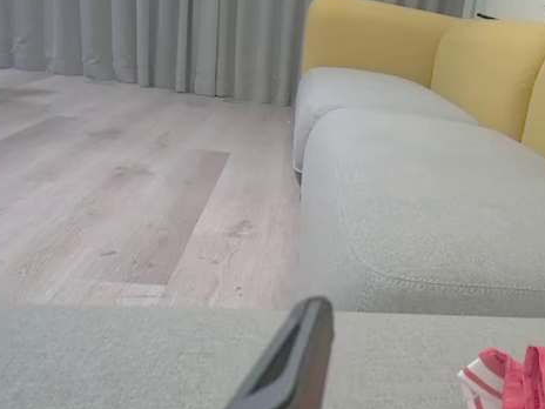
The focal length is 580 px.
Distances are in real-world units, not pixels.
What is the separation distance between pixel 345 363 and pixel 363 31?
2.64 meters

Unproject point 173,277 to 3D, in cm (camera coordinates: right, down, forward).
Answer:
(-20.3, 15.9, 132.1)

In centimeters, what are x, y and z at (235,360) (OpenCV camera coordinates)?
(-2.2, 9.2, 35.0)

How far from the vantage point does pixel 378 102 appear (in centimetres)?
177.0

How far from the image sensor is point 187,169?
2.15 meters

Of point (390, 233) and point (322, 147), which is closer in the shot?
point (390, 233)

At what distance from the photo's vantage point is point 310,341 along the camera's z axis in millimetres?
92

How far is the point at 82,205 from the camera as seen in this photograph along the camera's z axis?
5.674 feet

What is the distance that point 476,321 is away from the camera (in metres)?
0.43

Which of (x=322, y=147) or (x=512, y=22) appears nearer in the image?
(x=322, y=147)

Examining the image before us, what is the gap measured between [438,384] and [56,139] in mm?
2241

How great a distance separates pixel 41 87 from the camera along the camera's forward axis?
3.35 meters

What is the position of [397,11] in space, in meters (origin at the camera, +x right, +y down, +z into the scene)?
(0.590, -0.924, 2.778)

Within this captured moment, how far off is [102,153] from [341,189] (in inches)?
60.22

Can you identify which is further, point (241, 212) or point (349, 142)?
point (241, 212)

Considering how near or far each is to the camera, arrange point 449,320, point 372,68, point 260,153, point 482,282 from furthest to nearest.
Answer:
point 372,68, point 260,153, point 482,282, point 449,320

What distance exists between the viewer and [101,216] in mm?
1653

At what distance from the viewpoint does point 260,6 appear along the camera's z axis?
3.65 meters

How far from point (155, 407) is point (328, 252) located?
438 mm

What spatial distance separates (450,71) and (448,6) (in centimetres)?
138.4

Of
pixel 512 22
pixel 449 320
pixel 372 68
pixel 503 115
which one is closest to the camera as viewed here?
pixel 449 320

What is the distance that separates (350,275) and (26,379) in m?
0.36

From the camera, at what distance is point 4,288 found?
48.76 inches
